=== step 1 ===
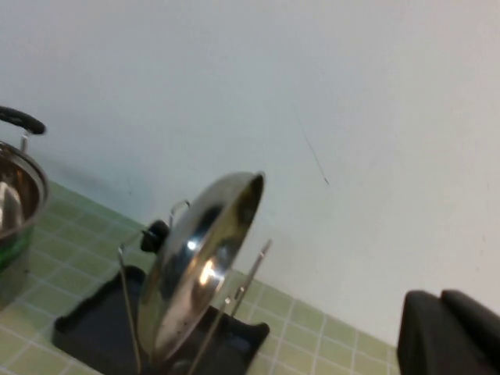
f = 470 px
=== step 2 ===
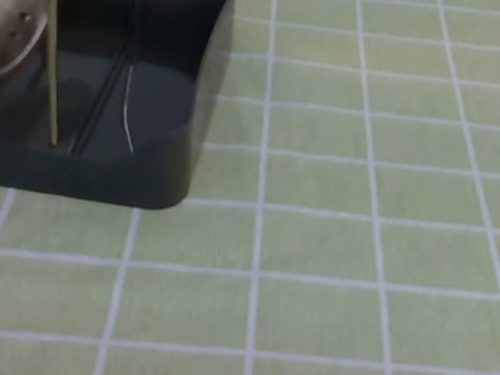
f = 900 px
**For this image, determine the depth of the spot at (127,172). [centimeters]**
about 37.6 centimetres

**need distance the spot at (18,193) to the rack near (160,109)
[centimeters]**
about 9.5 centimetres

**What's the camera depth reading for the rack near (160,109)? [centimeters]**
about 45.2 centimetres

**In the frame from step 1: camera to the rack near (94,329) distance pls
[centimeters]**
about 51.9 centimetres

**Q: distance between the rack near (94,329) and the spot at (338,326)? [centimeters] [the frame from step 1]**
about 33.1 centimetres

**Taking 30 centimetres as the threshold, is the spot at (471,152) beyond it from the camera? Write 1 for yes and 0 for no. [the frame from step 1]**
1

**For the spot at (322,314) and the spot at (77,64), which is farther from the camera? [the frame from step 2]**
the spot at (77,64)

